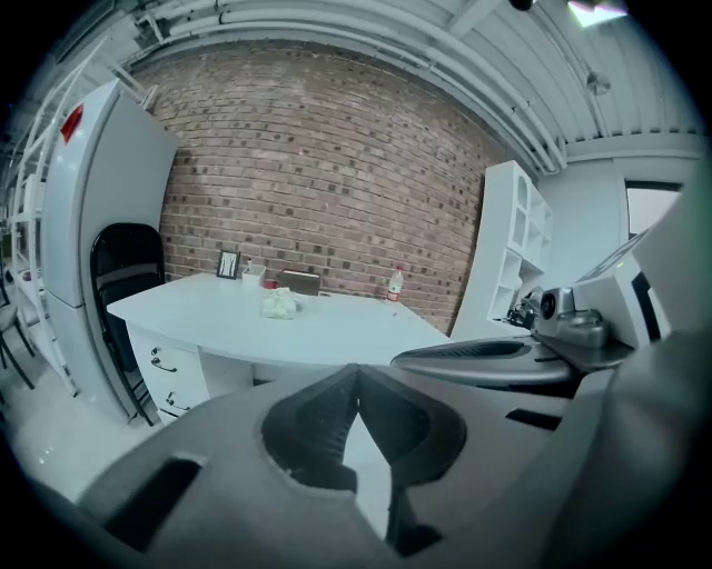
Camera-to-spot @ (276, 305) range in inches? Just the number.
19.4
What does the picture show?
A fisheye view past a gripper's dark jaws shows a white desk with a few small items against a brick wall, with a black chair and a tall pale cabinet or fridge to the left and white shelves to the right.
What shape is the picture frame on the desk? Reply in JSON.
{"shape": "rectangular"}
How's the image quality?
Fisheye-distorted, dark corners, slightly soft
Depth estimate for the surface at (503, 252), please. [inches] Just the number.
35.2
